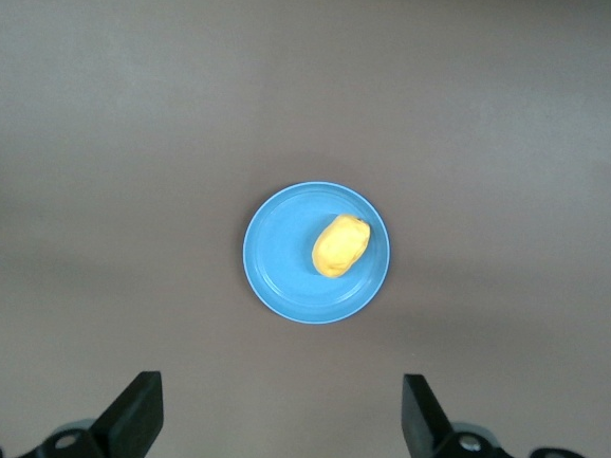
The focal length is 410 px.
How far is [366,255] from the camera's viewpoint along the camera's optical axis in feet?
1.865

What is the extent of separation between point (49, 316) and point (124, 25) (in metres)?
0.414

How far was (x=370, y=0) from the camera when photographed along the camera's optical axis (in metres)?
0.523

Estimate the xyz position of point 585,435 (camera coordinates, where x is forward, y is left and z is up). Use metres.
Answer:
(0.627, -0.441, -0.326)

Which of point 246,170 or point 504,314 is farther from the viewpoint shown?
point 504,314

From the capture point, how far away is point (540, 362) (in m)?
0.608

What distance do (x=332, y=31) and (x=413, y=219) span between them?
27.2 centimetres

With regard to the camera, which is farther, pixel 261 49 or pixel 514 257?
pixel 514 257

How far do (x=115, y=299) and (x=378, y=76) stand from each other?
0.479 metres

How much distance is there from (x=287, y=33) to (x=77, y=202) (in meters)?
0.361

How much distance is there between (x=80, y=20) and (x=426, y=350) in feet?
2.132

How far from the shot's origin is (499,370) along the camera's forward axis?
2.000 ft

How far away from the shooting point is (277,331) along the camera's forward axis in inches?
23.50

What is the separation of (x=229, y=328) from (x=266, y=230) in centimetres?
15.7

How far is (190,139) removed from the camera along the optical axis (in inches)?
21.64

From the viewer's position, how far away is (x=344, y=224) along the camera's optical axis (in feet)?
1.749

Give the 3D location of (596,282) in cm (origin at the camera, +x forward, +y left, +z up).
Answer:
(58.9, -43.0, -8.0)

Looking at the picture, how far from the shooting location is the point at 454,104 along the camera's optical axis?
545 mm

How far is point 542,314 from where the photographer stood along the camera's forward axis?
0.596 m

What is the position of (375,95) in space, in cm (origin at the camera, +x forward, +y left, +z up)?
(54.3, -9.3, 17.7)

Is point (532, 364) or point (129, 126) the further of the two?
point (532, 364)
